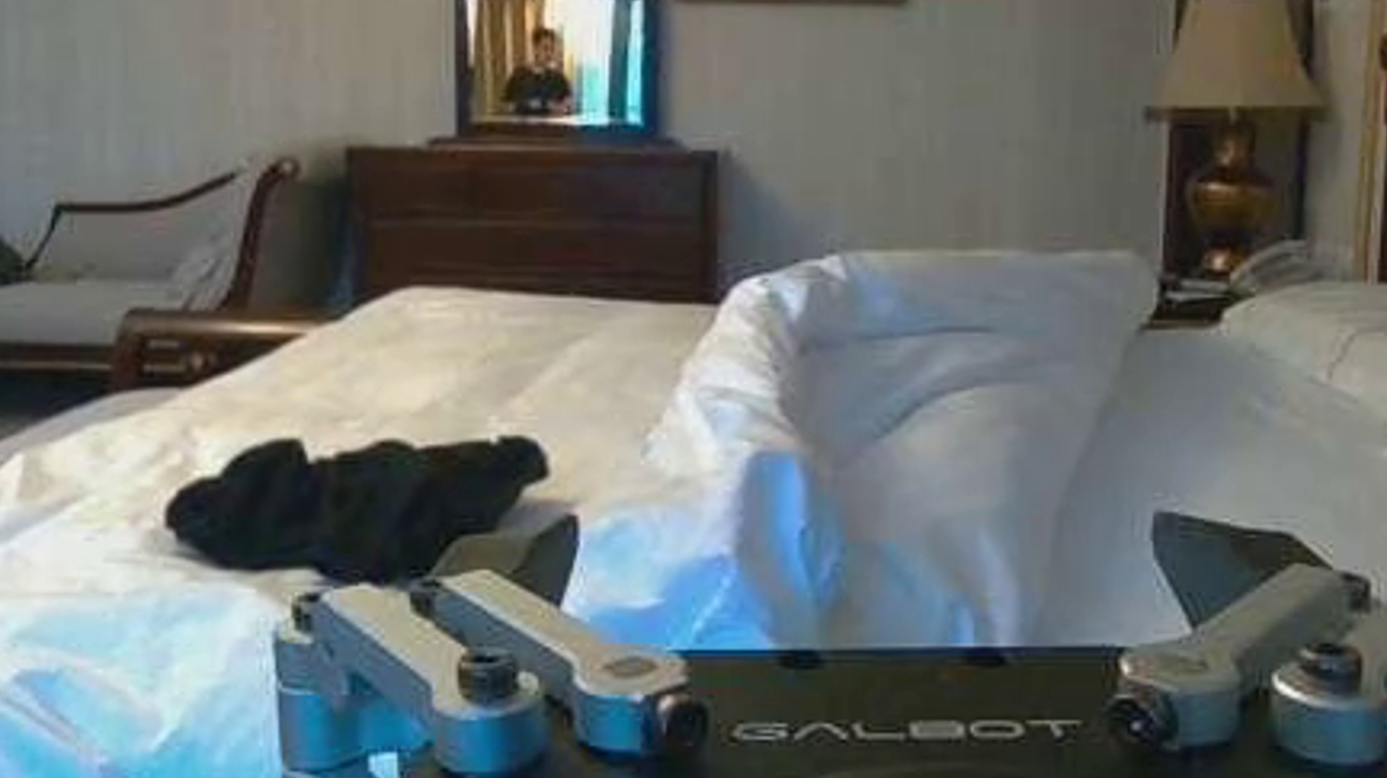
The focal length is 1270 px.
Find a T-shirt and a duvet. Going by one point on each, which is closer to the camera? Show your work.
T-shirt: at (357, 501), depth ≈ 106.0 cm
Duvet: at (888, 427), depth ≈ 117.0 cm
Depths: 106.0 < 117.0
Closer: T-shirt
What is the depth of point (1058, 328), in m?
1.569
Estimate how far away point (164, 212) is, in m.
4.344
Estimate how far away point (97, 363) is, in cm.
374.1
